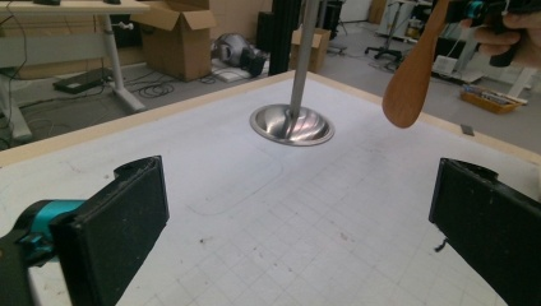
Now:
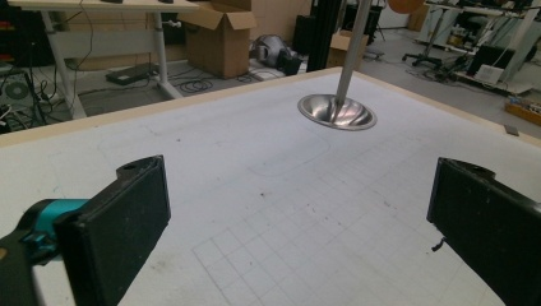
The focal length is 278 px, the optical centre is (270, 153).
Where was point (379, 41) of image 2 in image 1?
[342, 35]
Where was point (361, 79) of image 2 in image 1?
[320, 83]
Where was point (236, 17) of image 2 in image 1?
[194, 16]
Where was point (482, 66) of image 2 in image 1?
[438, 57]
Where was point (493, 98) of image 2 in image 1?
[449, 88]
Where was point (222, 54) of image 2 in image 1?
[182, 55]
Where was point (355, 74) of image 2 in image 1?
[313, 79]
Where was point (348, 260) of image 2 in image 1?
out of view
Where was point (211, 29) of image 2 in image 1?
[167, 30]
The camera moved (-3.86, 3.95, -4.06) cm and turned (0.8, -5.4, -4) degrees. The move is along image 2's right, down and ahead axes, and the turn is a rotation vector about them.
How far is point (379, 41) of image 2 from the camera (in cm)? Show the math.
In image 1: (342, 35)
Lens distortion: small
Without the rotation = (342, 35) rotated by (-0.8, 5.4, 4) degrees = (378, 42)
Parallax in x = 378 - 379 = -1 px, too small to triangulate
Depth: about 428.6 cm
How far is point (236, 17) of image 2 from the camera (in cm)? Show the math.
In image 1: (194, 16)
Lens distortion: small
Without the rotation = (194, 16) rotated by (-0.8, 5.4, 4) degrees = (231, 19)
Parallax in x = 231 - 236 = -5 px, too small to triangulate
Depth: about 216.3 cm
